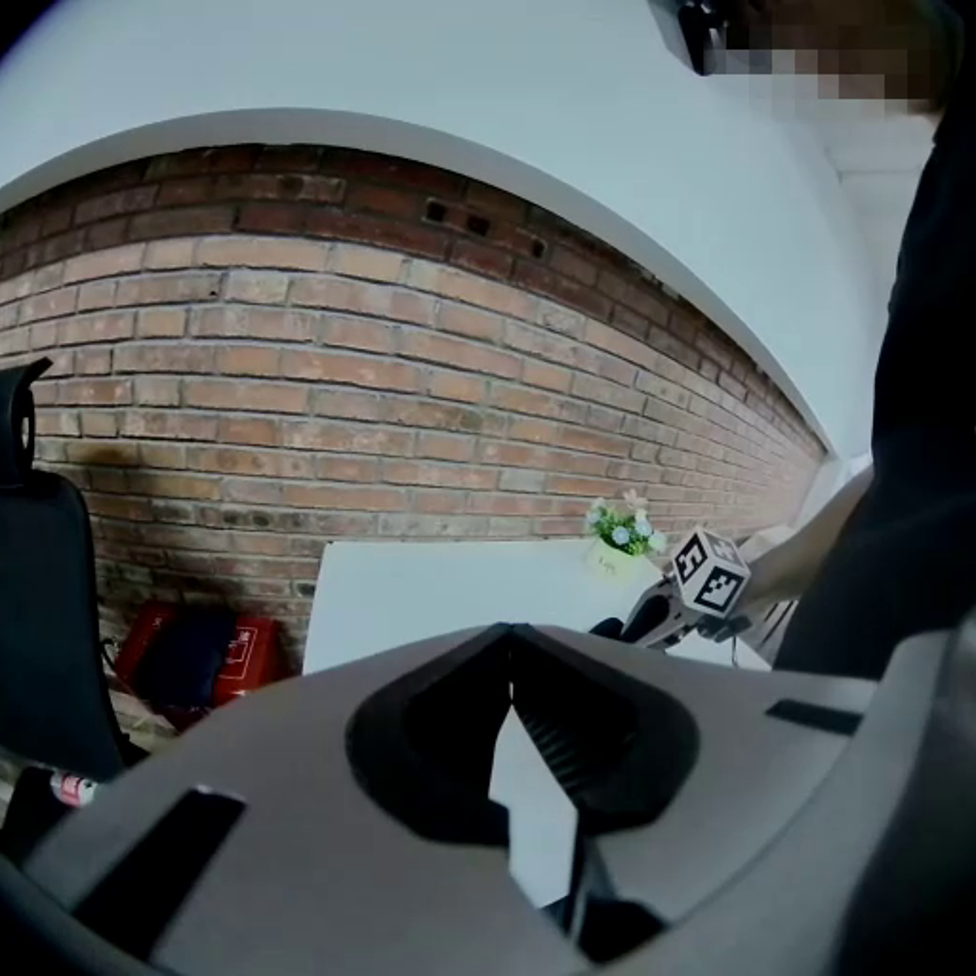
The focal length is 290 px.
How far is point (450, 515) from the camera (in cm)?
62.1
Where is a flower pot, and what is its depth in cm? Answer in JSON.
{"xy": [607, 561], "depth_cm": 62.8}
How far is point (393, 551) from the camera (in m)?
0.565
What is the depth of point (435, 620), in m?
0.430
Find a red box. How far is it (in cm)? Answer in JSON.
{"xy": [256, 662], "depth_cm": 43.6}
